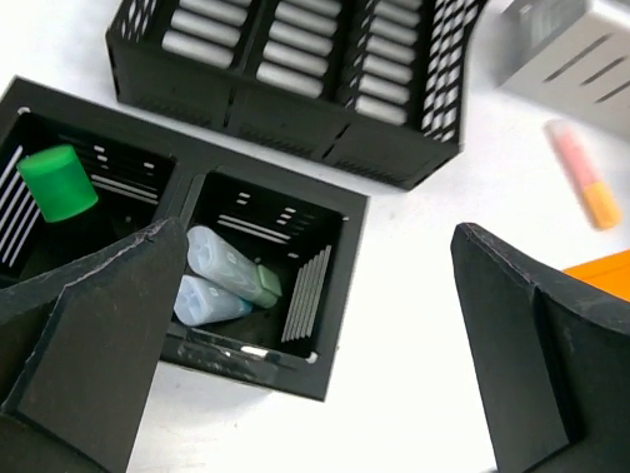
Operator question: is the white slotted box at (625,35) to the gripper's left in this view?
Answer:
No
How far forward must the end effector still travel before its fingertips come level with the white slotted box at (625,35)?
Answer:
Approx. 11.0 in
